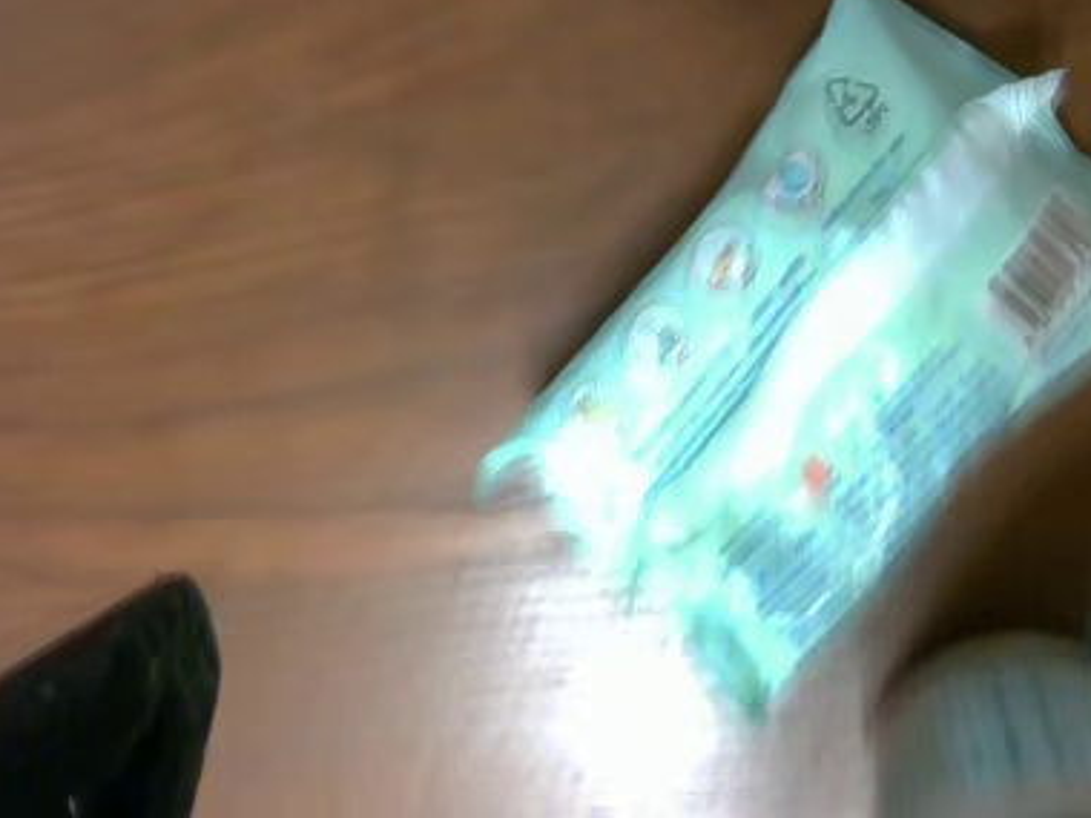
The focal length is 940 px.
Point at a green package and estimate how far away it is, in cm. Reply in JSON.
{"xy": [920, 262], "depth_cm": 15.7}
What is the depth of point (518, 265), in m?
0.203
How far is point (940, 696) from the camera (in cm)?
18.8
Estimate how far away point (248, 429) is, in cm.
22.5
